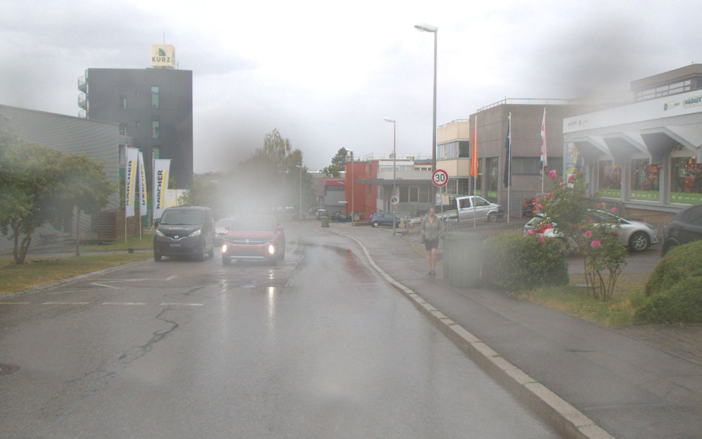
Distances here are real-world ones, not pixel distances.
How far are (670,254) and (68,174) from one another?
15721 millimetres

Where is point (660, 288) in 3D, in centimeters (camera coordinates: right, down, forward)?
(434, 93, 1002)

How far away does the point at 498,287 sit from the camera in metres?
14.6

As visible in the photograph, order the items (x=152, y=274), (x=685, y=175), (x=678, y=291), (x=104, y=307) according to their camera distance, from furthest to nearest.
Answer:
(x=685, y=175) > (x=152, y=274) > (x=104, y=307) > (x=678, y=291)

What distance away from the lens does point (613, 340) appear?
8.00 meters

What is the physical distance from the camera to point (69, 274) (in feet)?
58.5

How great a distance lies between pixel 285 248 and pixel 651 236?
12047mm

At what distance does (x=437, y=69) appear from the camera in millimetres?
24838

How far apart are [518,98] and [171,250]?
111ft

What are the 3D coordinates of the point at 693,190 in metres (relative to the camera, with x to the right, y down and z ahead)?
(13.39, -1.08, 27.93)

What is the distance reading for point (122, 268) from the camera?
20139 millimetres

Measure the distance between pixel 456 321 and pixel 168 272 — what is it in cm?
1079

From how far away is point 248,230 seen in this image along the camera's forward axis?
23095 millimetres

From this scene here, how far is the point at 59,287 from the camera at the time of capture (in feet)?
49.2

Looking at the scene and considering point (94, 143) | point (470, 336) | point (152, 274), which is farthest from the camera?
point (94, 143)

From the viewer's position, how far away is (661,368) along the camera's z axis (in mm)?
6577

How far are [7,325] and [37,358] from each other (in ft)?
9.00

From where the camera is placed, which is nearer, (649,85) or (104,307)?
(104,307)

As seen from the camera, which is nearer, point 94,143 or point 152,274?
point 152,274

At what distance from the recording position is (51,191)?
19.1 metres

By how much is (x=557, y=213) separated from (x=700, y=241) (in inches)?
86.1

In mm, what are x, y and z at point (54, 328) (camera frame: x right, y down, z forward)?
(-4089, 1434, 9694)

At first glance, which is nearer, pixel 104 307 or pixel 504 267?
pixel 104 307
